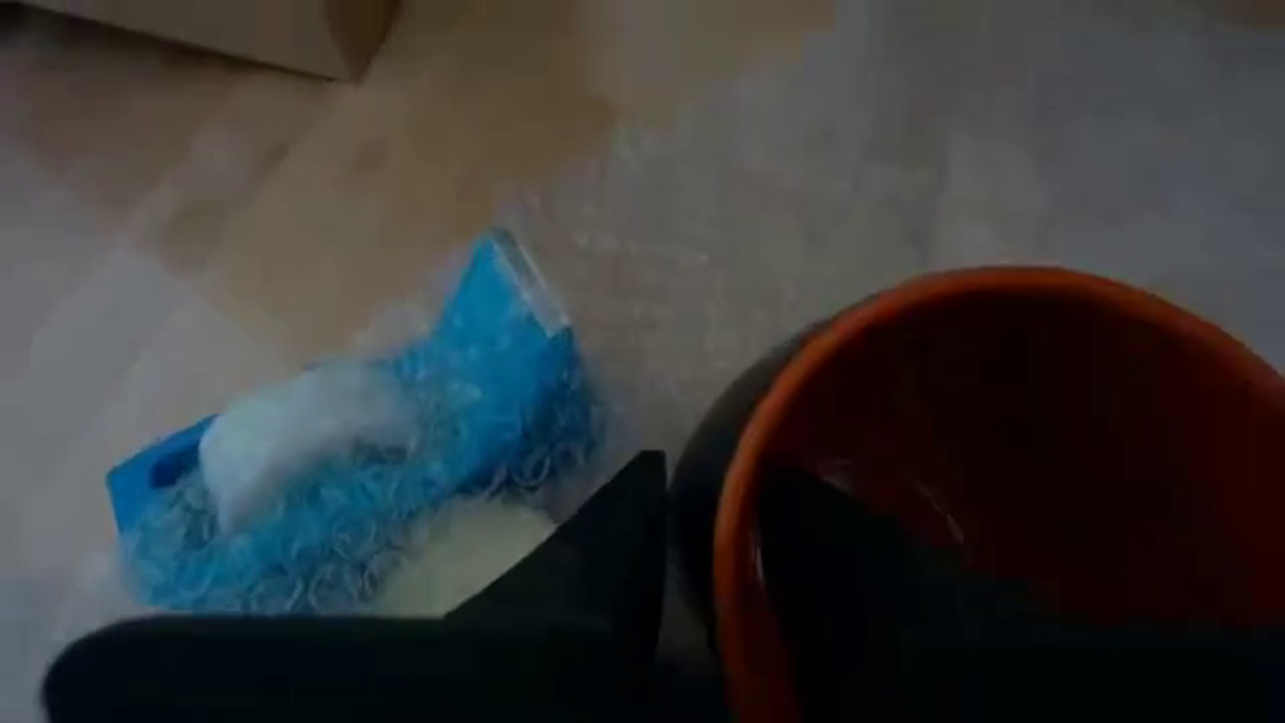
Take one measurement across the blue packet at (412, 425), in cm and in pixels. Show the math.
Physical span ≈ 11.2 cm
Edge pixels: (141, 597), (571, 326)
Span in the image = √((571 - 141)² + (597 - 326)²) = 508 px
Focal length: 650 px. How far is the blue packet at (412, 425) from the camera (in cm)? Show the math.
Depth = focal length · physical span / span in the image = 650 · 11.2 / 508 = 14.3 cm
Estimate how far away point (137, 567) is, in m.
0.144
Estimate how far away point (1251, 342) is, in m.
0.212
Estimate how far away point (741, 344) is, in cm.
22.1
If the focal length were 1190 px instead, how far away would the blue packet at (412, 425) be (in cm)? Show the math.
Depth = focal length · physical span / span in the image = 1190 · 11.2 / 508 = 26.2 cm
